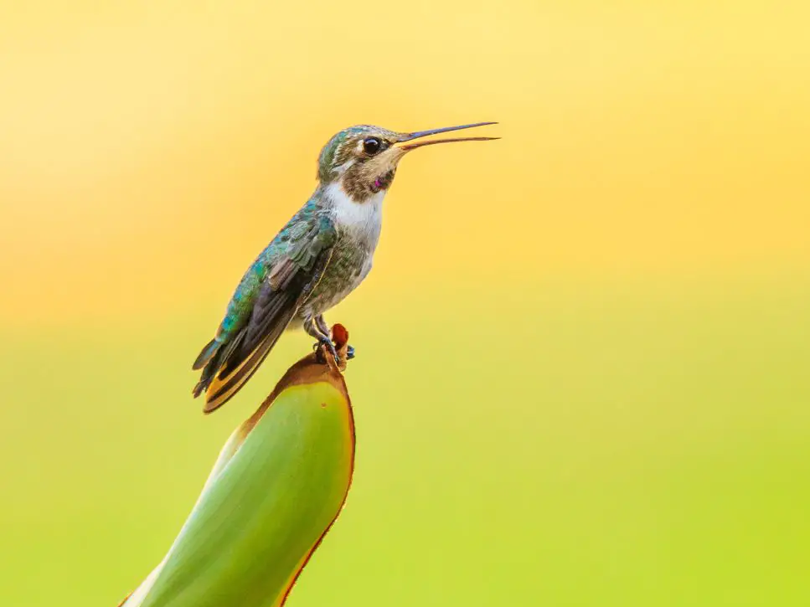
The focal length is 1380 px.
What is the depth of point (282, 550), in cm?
21.3
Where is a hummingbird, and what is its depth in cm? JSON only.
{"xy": [310, 257], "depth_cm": 27.7}
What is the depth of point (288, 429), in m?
0.216
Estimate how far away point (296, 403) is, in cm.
21.9
